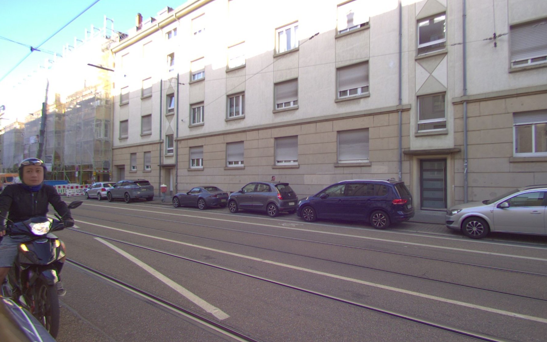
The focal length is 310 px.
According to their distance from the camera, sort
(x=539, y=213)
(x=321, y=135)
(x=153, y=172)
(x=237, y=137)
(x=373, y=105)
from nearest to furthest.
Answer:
(x=539, y=213) → (x=373, y=105) → (x=321, y=135) → (x=237, y=137) → (x=153, y=172)

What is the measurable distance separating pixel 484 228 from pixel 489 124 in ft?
16.7

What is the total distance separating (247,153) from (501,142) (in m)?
13.0

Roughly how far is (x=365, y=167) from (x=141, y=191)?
15356 millimetres

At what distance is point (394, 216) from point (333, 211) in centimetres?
219

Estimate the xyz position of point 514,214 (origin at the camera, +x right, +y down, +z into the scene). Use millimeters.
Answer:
(6423, 1121, 8161)

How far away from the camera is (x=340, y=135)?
51.6ft

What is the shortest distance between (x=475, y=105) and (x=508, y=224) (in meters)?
5.70

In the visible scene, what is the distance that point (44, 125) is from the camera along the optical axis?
38230mm

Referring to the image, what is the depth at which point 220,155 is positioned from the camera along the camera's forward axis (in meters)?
21.1

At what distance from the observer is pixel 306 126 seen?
16.8 m

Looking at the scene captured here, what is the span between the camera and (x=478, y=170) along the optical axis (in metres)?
11.9

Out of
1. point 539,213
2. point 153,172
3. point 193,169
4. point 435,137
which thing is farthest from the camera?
point 153,172

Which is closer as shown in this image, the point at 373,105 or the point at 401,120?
the point at 401,120

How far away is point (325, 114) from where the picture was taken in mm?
16164

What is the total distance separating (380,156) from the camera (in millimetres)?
14266

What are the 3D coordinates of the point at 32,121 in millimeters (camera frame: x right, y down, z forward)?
(-33835, -6705, 42656)

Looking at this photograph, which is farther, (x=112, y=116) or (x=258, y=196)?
(x=112, y=116)

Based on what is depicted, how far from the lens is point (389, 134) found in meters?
14.0

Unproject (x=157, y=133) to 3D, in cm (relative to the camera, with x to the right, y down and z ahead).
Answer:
(-998, -315, 2621)

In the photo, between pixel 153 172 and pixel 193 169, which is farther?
pixel 153 172

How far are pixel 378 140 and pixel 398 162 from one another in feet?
4.53

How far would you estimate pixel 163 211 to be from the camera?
52.1 feet
